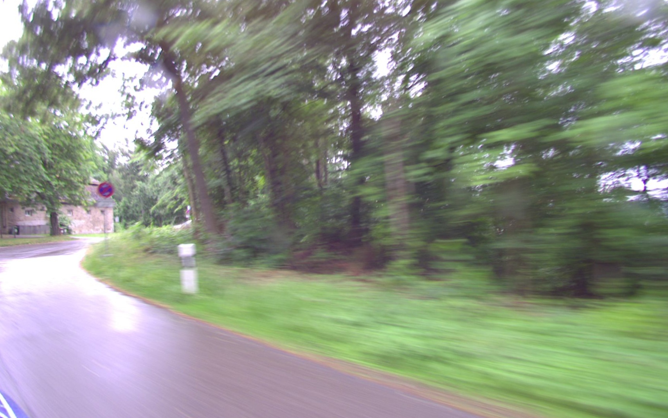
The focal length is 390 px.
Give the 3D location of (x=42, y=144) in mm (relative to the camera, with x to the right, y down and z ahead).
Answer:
(-30448, -6518, 39533)

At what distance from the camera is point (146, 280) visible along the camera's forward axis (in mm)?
9521

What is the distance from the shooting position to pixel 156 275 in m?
8.71

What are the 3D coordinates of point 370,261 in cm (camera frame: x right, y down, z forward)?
(103, 144, 1115)

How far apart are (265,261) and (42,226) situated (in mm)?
49241

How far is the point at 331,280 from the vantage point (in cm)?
1035

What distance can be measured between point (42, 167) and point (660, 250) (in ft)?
161

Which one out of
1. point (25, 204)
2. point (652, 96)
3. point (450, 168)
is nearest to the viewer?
point (652, 96)

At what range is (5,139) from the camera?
32.8 m

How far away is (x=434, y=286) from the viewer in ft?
34.0

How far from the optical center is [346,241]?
1542cm

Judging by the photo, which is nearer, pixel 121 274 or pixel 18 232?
pixel 121 274

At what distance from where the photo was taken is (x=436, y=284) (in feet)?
34.9

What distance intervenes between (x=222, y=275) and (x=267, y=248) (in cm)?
173

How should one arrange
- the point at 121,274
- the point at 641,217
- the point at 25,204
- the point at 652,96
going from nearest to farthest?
the point at 652,96 → the point at 641,217 → the point at 121,274 → the point at 25,204

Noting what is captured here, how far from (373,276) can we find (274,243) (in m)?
3.47

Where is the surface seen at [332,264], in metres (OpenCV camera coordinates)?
(-0.04, 1.65, 11.96)

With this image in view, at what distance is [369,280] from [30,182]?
120 feet

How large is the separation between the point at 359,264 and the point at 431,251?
3416 mm

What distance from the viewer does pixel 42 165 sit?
3607 cm

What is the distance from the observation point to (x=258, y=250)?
448 inches

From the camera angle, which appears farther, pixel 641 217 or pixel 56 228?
pixel 56 228

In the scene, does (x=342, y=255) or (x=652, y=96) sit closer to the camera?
(x=652, y=96)
